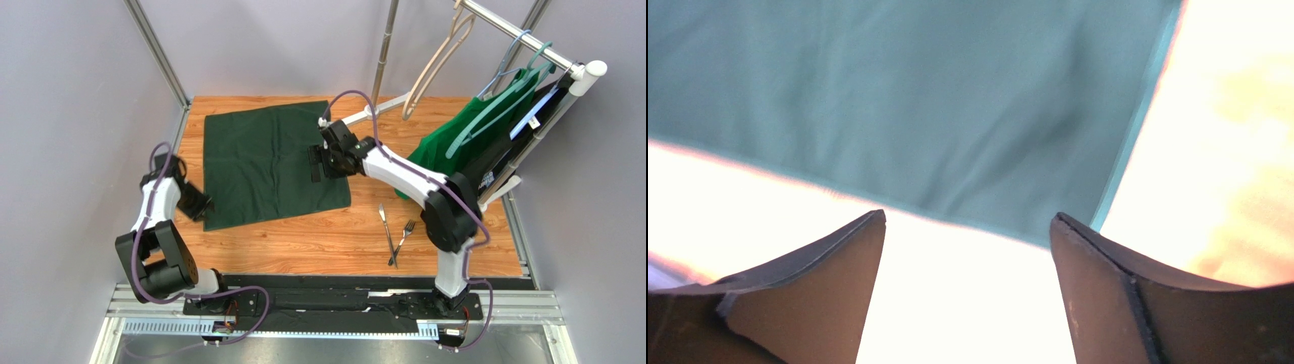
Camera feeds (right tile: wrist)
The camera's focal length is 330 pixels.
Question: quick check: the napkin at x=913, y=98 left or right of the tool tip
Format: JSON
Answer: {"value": "left"}

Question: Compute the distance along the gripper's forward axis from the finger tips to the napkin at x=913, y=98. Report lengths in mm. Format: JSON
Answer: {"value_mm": 118}

